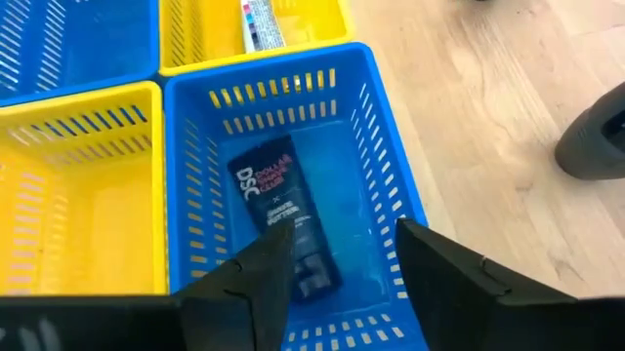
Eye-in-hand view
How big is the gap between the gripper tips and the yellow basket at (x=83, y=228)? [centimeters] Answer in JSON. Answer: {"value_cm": 18.2}
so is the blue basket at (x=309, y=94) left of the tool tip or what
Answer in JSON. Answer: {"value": true}
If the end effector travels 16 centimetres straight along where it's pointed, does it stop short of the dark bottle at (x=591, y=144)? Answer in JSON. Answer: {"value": false}
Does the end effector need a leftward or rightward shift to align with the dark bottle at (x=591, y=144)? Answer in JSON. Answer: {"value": "right"}
